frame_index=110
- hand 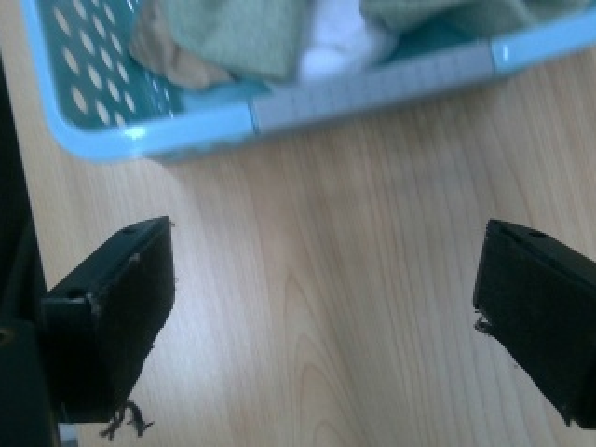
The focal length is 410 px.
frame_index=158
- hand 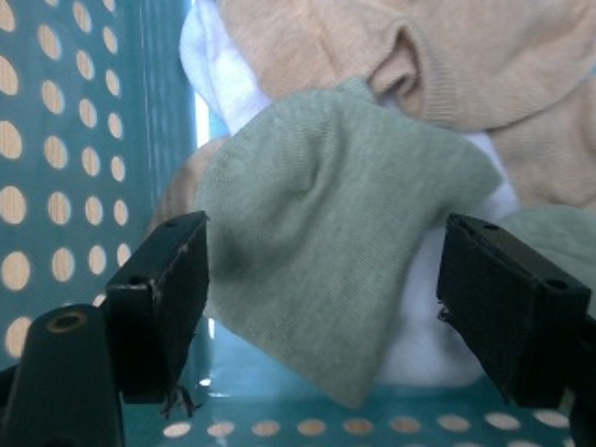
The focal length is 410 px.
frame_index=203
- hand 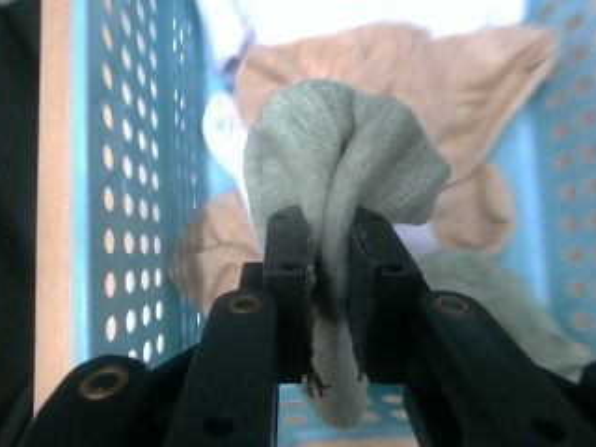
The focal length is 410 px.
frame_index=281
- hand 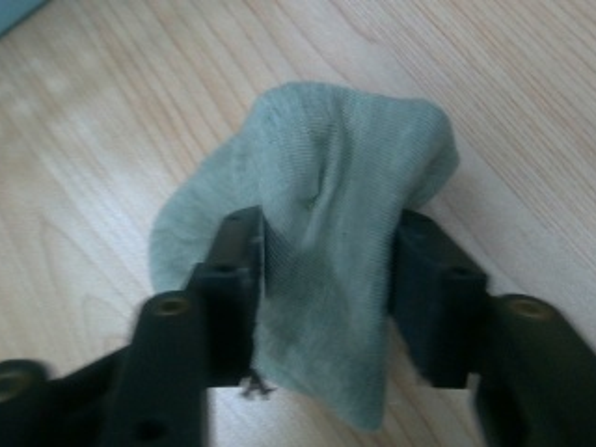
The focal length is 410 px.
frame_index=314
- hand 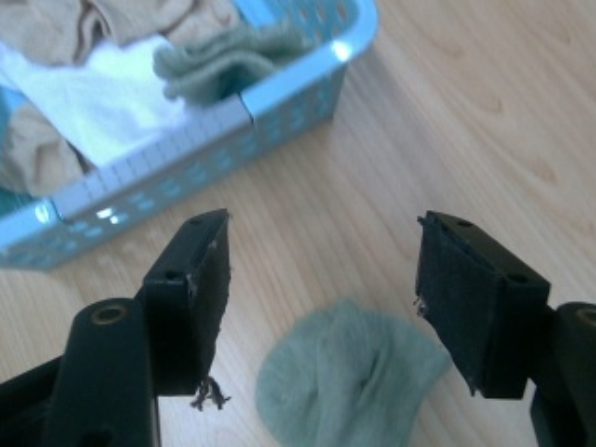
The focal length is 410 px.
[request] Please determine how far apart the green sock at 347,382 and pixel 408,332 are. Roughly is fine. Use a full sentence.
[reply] The distance from the green sock at 347,382 to pixel 408,332 is 4 cm.
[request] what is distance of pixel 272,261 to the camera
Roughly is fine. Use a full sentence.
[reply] From the look of it, pixel 272,261 is 22 cm from the camera.
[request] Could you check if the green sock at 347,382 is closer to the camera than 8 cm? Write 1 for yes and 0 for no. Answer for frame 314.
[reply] 0
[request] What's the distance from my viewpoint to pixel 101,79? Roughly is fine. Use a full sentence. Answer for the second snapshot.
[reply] Along the camera's viewing axis, pixel 101,79 is 13 cm out.
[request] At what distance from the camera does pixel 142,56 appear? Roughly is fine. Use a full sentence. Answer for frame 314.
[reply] The estimated depth of pixel 142,56 from the camera is 23 cm.
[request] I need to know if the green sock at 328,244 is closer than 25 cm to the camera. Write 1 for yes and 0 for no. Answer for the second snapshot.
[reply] 1
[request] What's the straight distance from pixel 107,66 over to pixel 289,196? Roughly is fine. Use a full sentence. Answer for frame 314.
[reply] The segment joining pixel 107,66 and pixel 289,196 has a length of 13 cm.
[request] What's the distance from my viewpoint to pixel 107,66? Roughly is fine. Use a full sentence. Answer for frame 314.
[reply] Relative to the camera, pixel 107,66 sits at a depth of 23 cm.
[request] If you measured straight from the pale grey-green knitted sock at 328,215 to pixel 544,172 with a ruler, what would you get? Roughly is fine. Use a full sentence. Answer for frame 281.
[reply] The direct distance between the pale grey-green knitted sock at 328,215 and pixel 544,172 works out to 8 cm.
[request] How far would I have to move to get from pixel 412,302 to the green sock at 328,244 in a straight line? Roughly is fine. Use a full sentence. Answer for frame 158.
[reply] The vector from pixel 412,302 to the green sock at 328,244 has a length of 4 cm.
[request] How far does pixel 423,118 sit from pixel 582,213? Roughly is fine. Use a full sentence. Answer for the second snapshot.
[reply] The estimated distance from pixel 423,118 to pixel 582,213 is 6 cm.
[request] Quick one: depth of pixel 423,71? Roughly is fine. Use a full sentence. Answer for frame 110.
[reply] From the look of it, pixel 423,71 is 13 cm from the camera.
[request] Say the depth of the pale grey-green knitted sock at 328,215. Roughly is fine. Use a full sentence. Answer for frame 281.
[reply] The pale grey-green knitted sock at 328,215 appears at a camera distance of 9 cm.
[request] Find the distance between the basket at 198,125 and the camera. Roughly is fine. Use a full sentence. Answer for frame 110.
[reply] The distance from the camera to the basket at 198,125 is 13 cm.
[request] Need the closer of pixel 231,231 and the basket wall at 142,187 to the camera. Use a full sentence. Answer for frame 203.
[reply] Comparing pixel 231,231 with the basket wall at 142,187, the nearer to the camera is the basket wall at 142,187.
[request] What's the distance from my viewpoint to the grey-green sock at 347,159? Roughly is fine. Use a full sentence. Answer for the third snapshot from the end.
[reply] In camera coordinates, the grey-green sock at 347,159 has a depth of 10 cm.
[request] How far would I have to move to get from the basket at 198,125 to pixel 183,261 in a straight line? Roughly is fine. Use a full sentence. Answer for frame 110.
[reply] The basket at 198,125 and pixel 183,261 sit about 10 cm from each other.
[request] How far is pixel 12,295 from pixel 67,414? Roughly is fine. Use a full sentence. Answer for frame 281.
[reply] Pixel 12,295 and pixel 67,414 sit about 10 cm from each other.
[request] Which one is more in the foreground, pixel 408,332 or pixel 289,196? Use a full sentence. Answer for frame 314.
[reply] The nearer to the camera, of pixel 408,332 and pixel 289,196, is pixel 408,332.
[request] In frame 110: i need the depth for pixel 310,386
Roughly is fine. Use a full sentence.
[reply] Pixel 310,386 sits 21 cm from the camera.
